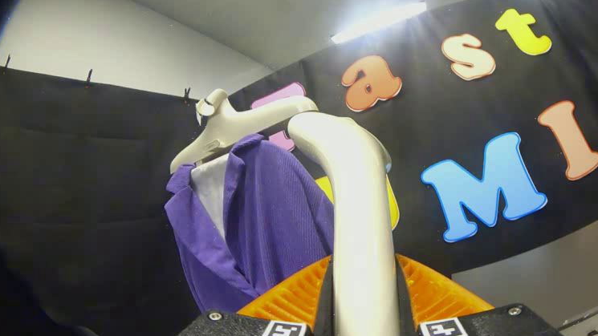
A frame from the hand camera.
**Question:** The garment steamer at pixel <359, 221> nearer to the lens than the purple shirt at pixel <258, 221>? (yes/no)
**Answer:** yes

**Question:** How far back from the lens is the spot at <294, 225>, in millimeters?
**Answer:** The spot at <294, 225> sits 341 mm from the camera.

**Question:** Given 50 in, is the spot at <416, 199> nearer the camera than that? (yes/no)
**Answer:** yes

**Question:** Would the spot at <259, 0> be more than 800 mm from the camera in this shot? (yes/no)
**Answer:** yes

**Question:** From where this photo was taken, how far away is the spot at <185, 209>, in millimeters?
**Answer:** The z-distance from the camera to the spot at <185, 209> is 421 mm.

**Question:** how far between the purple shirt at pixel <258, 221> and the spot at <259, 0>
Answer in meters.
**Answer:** The spot at <259, 0> lies at a distance from the purple shirt at pixel <258, 221> of about 2.541 m.

